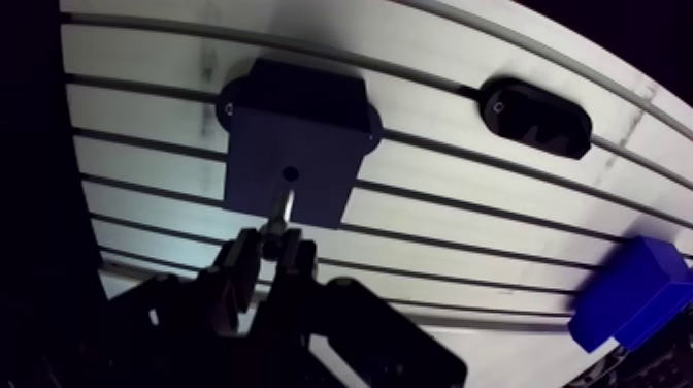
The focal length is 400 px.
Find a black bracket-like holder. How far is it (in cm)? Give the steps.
Position in the image: (299, 119)
Opposite edges: (227, 130), (363, 157)
Size in the image = √((363 − 227)² + (157 − 130)²) = 139 px
Actual size ≈ 7.5 cm
Depth = focal length × actual size / size in the image = 400 × 7.5 / 139 = 21.6 cm
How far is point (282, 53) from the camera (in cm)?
24.4
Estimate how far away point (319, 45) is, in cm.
24.7
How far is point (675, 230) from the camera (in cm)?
36.8
